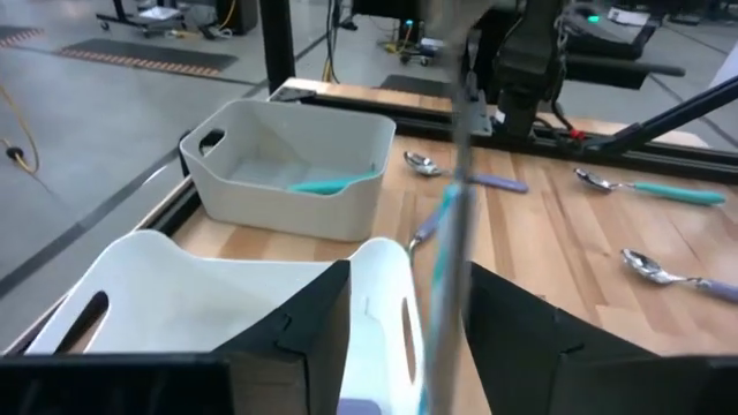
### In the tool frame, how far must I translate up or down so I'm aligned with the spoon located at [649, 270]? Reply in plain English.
You'd move 0.122 m down.

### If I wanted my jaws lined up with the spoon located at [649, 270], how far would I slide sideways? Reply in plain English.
0.260 m to the right or so.

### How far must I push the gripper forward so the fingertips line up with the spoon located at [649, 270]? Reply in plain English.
Estimated 0.224 m.

